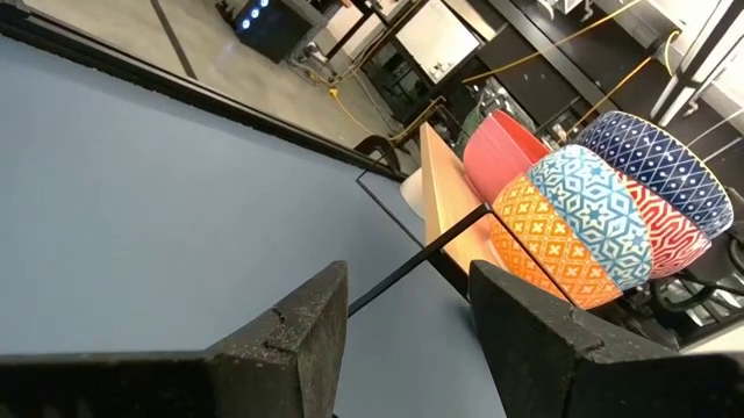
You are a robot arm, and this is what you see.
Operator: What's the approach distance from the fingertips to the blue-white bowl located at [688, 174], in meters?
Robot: 0.128
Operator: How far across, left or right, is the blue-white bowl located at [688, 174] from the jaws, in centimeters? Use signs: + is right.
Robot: +18.3
